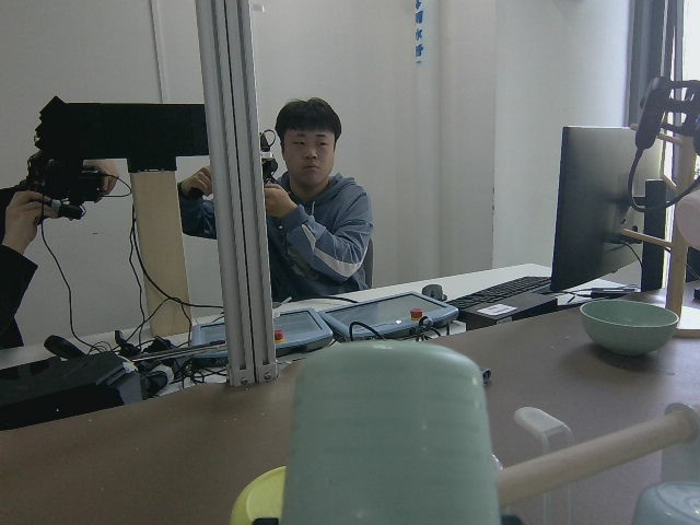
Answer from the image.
Seen from the camera, of the spot at (200, 428) and the spot at (61, 70) the further one is the spot at (61, 70).
Seen from the camera, the spot at (310, 463) lies at a depth of 0.13 meters.
The real-world distance between the spot at (310, 463) and the spot at (200, 428) is approximately 0.52 meters.
The front-to-back separation from the spot at (395, 397) back to the spot at (394, 43) is 2.54 meters.
